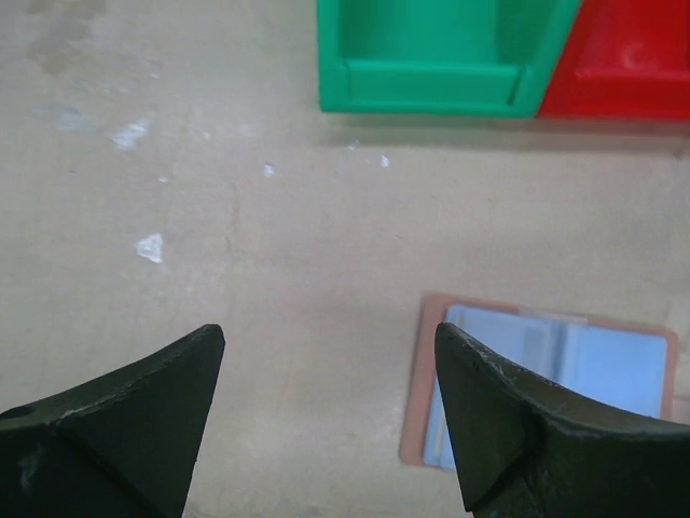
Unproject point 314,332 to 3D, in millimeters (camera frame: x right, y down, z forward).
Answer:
(-22, 42, 255)

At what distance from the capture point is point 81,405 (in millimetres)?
76

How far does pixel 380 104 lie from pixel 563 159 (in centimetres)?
12.4

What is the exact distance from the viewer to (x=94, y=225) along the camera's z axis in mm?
251

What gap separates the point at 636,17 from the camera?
0.24m

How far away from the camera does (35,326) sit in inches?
9.80

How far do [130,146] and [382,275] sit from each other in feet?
0.56

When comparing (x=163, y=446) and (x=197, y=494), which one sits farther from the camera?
(x=197, y=494)

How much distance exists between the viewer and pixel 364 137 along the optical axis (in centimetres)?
25.8

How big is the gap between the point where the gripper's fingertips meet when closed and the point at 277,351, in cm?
11.5

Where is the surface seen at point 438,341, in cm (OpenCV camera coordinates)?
(3.0, 2.7, 14.2)

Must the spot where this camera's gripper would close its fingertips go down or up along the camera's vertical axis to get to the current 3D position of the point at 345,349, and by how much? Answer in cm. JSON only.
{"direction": "down", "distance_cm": 2.7}

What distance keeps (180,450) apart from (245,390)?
0.15 m

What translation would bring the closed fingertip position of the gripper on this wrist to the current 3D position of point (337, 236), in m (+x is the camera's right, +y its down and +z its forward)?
(0.001, -0.041, 0.108)

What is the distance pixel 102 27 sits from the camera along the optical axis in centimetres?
25.4

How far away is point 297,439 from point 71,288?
0.16 meters

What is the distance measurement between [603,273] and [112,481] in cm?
27.6

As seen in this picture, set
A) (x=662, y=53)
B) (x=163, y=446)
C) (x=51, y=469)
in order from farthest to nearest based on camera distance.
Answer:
(x=662, y=53), (x=163, y=446), (x=51, y=469)

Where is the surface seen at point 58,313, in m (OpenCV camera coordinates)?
(-0.176, 0.030, 0.250)

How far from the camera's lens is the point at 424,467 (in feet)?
0.84

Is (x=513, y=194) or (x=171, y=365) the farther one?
(x=513, y=194)

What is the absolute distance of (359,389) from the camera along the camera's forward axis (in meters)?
0.26

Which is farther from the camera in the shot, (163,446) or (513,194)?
(513,194)

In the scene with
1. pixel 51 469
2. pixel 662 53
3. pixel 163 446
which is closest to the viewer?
pixel 51 469

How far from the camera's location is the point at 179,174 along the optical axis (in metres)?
0.25

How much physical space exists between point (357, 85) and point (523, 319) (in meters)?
0.16

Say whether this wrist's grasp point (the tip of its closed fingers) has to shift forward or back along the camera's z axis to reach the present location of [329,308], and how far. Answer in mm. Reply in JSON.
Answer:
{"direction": "forward", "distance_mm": 107}
